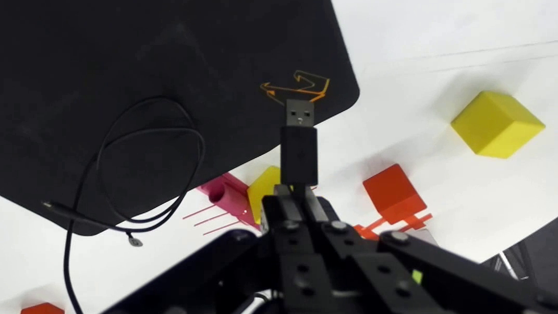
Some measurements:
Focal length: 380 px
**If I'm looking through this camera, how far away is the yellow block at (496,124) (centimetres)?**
Depth: 38.6 centimetres.

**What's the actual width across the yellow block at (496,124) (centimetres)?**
Around 6.8 centimetres, I'd say.

